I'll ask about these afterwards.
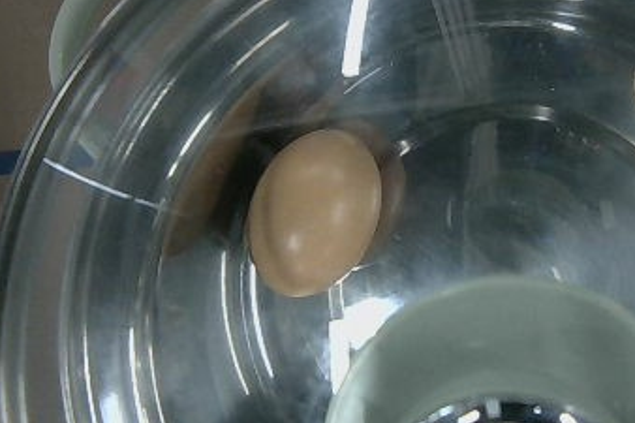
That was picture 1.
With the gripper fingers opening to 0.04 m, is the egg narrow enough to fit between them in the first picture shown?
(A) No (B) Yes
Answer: (A)
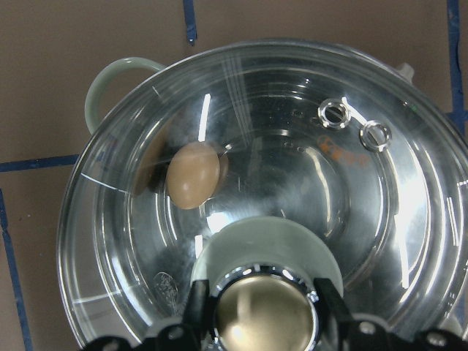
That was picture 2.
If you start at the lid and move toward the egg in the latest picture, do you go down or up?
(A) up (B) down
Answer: (B)
